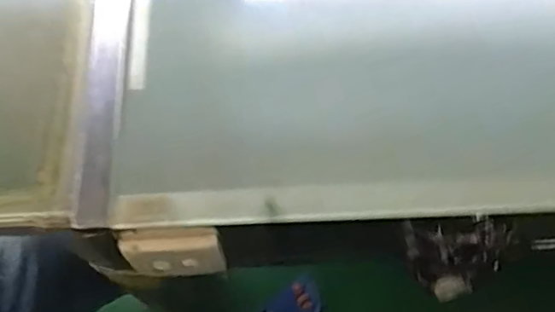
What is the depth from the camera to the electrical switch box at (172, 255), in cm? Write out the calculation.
Opposite edges: (121, 253), (222, 249)
Physical span across the line of sight ~ 9.7 cm
Span in pixels = sqrt((222 - 121)**2 + (253 - 249)**2) = 101 px
Focal length ~ 550 px
Distance from the camera = focal length * physical span / span in pixels = 550 * 9.7 / 101 = 52.8 cm
